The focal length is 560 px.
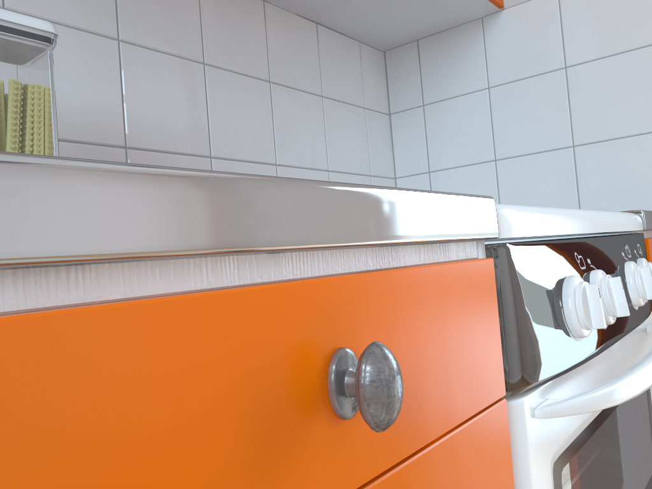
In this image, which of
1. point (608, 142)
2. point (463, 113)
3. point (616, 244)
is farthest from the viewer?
point (463, 113)

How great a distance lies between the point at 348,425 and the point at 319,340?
46 mm

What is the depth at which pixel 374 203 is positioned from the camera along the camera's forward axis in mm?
305

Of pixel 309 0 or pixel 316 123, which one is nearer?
pixel 309 0

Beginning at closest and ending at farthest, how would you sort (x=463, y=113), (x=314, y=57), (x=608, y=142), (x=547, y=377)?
(x=547, y=377) → (x=608, y=142) → (x=314, y=57) → (x=463, y=113)

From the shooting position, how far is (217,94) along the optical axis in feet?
3.71

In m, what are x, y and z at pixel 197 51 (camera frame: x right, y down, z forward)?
(-0.22, -0.36, 1.10)

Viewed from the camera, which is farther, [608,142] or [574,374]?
[608,142]

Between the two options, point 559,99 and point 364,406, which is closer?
point 364,406

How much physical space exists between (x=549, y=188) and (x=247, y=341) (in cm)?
129

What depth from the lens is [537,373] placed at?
0.46m

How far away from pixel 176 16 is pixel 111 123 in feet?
0.90

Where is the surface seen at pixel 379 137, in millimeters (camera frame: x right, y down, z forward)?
(199, -282, 1585)

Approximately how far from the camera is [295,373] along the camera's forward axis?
25 cm

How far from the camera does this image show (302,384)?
9.8 inches

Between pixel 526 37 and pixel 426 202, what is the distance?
1219 millimetres

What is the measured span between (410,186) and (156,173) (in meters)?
1.44

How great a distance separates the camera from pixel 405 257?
350mm

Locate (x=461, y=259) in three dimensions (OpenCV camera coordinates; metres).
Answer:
(0.11, 0.02, 0.41)

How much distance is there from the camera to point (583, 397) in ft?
1.60

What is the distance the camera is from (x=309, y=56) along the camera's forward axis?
1.37 meters

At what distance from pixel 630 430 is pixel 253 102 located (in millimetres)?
896

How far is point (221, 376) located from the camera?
0.71ft
